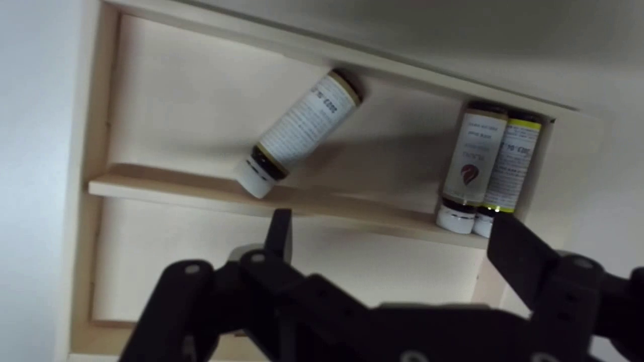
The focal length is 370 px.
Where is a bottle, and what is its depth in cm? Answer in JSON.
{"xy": [316, 114], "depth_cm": 19.3}
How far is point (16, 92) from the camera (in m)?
0.176
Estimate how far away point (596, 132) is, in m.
0.227
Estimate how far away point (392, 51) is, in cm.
21.3
